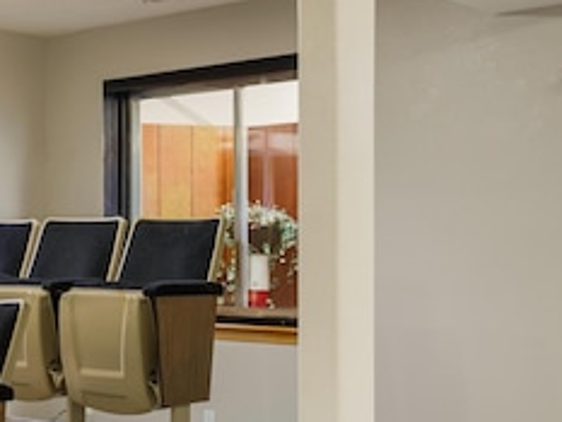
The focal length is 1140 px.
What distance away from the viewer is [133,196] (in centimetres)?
673

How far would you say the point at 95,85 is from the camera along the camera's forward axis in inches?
267

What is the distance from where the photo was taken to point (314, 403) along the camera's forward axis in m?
2.93

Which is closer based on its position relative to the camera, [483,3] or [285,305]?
[483,3]

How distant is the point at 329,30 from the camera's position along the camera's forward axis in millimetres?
2942

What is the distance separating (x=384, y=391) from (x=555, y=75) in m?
1.65

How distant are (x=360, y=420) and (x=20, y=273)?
3.00 m

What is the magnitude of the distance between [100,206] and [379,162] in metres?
1.97

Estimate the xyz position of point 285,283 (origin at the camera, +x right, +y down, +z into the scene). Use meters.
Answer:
(0.02, 0.39, 6.11)

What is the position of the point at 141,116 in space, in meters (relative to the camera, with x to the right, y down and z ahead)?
(-0.84, -0.56, 6.77)

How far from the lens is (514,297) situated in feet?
16.6

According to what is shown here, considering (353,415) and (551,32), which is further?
(551,32)

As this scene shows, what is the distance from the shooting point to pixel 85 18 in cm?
647

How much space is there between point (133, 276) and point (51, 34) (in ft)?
8.33

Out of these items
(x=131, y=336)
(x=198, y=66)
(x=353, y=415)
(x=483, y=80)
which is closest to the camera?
(x=353, y=415)

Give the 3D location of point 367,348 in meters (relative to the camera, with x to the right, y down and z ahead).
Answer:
(0.23, 0.36, 3.02)

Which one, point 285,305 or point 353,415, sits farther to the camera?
point 285,305

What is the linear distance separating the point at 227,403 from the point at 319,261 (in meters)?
3.18

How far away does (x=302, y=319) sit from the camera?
9.68ft

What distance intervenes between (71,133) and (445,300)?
276 cm

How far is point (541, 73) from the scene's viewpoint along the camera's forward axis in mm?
5015

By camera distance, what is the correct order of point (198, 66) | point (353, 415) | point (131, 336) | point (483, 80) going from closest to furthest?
point (353, 415) < point (131, 336) < point (483, 80) < point (198, 66)

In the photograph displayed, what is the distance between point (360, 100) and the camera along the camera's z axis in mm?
3004
